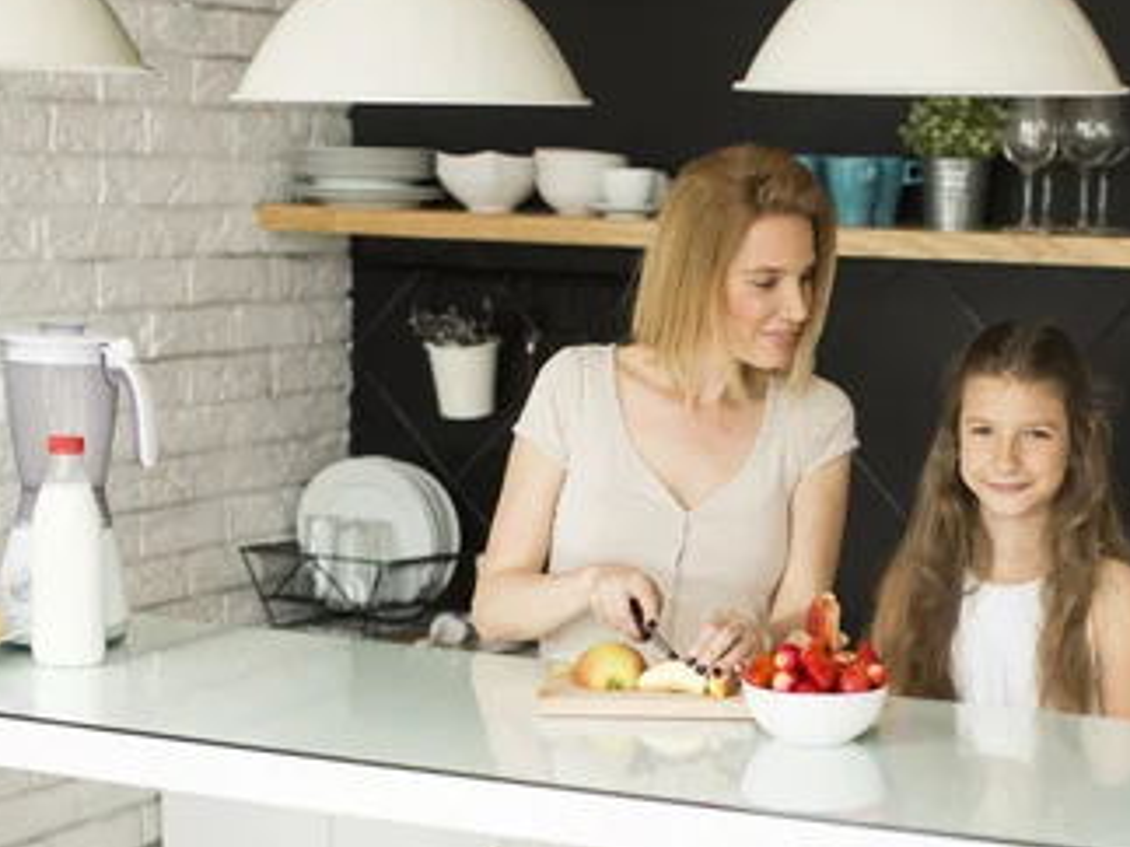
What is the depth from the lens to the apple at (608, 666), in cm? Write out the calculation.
Opposite edges: (571, 667), (645, 667)
Real span parallel to the image plane ≈ 7.4 cm
Apparent span = 645 − 571 = 74 px
Focal length ≈ 2840 px
Distance = focal length × real span / apparent span = 2840 × 7.4 / 74 = 284.0 cm
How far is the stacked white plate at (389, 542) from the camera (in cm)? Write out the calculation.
Opposite edges: (295, 532), (461, 532)
Real span parallel to the image plane ≈ 26.4 cm
Apparent span = 461 − 295 = 166 px
Distance = focal length × real span / apparent span = 2840 × 26.4 / 166 = 451.7 cm
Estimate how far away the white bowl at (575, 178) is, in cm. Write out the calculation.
Opposite edges: (534, 163), (628, 163)
Real span parallel to the image plane ≈ 14.0 cm
Apparent span = 628 − 534 = 94 px
Distance = focal length × real span / apparent span = 2840 × 14.0 / 94 = 423.0 cm
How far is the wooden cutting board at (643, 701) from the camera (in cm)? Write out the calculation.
Opposite edges: (537, 696), (749, 716)
Real span parallel to the image plane ≈ 20.8 cm
Apparent span = √((749 − 537)² + (716 − 696)²) = 213 px
Distance = focal length × real span / apparent span = 2840 × 20.8 / 213 = 277.3 cm
